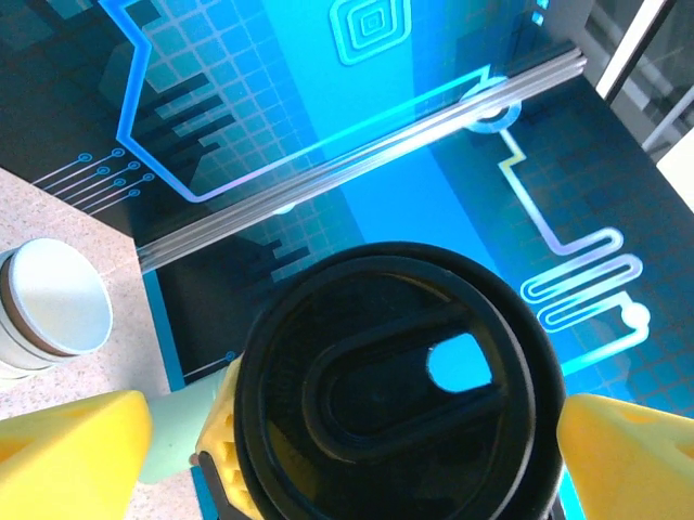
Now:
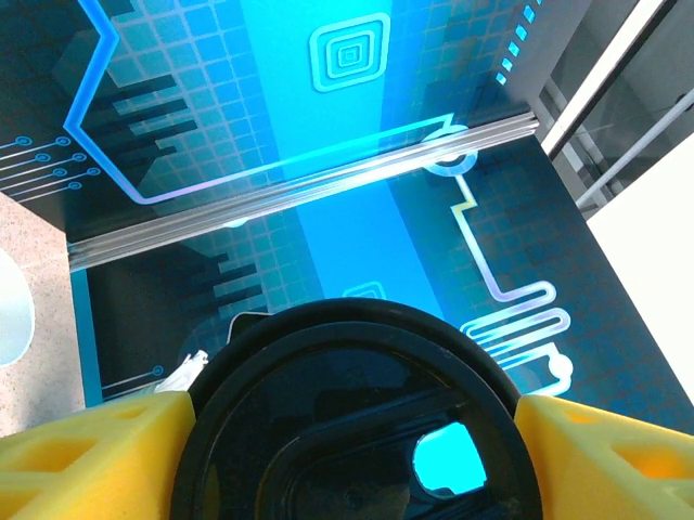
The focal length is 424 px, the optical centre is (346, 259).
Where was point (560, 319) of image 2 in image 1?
[630, 265]
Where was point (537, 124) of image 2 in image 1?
[584, 61]
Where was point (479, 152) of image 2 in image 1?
[523, 102]
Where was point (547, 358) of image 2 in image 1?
[619, 308]
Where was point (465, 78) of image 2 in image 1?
[498, 25]
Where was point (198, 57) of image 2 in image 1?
[226, 51]
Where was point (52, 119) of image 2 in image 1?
[106, 133]
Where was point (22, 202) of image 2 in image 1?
[92, 214]
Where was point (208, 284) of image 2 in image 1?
[266, 270]
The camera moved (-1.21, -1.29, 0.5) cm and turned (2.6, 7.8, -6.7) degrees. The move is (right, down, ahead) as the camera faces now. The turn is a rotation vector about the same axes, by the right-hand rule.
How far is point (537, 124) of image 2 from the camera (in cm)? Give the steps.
Match in image 1: (584, 61)
Lens distortion: small
Corrected for the turn = (584, 61) rotated by (-2.6, -7.8, 6.7) degrees = (528, 119)
Disparity in x = 528 - 537 = -9 px, too small to triangulate
Depth ~ 86.6 cm
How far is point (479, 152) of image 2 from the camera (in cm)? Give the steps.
Match in image 1: (523, 102)
Lens distortion: small
Corrected for the turn = (523, 102) rotated by (-2.6, -7.8, 6.7) degrees = (471, 147)
Disparity in x = 471 - 479 = -8 px, too small to triangulate
Depth ~ 87.0 cm
